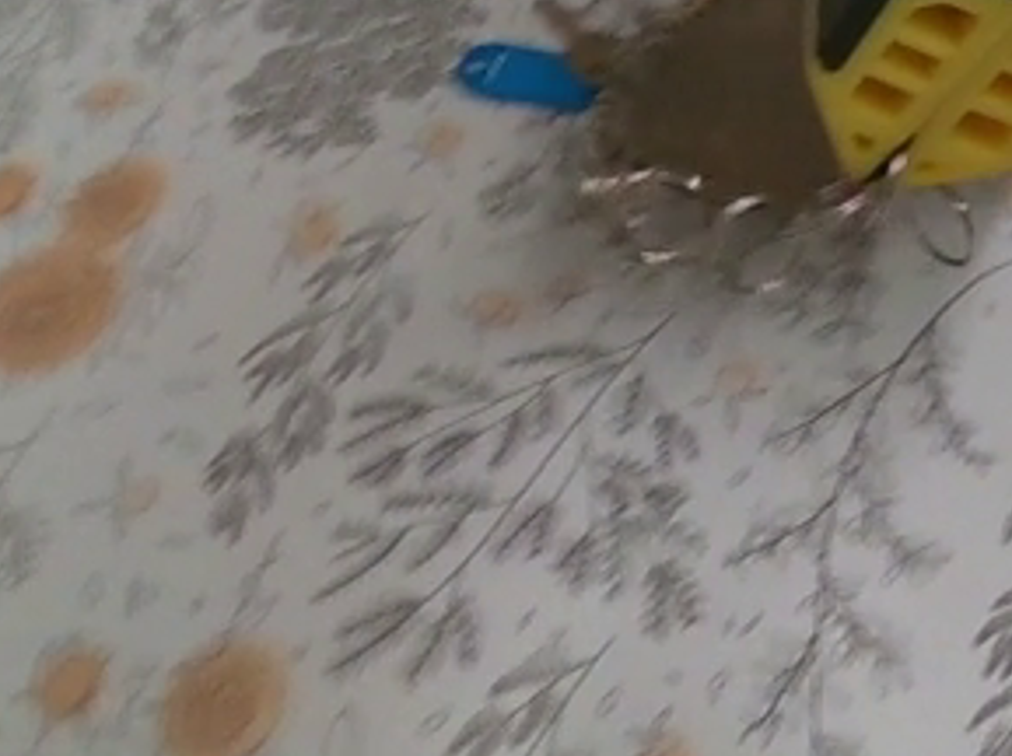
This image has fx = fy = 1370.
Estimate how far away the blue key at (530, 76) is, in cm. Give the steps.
Physical size: about 4.2 cm
Opposite edges: (461, 64), (595, 89)
Apparent size = sqrt((595 - 461)^2 + (89 - 64)^2) = 136 px
Depth = focal length * physical size / apparent size = 1370 * 4.2 / 136 = 42.3 cm
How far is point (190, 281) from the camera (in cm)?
37.5
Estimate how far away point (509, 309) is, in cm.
35.3
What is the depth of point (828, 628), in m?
0.289
